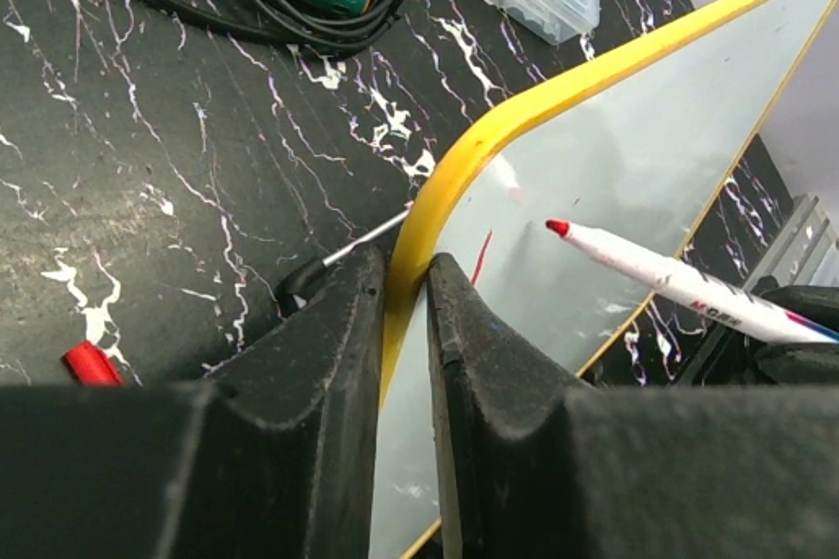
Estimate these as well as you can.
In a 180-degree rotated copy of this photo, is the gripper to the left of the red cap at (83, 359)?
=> yes
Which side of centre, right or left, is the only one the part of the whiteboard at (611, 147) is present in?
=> right
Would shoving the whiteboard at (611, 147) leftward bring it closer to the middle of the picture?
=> yes
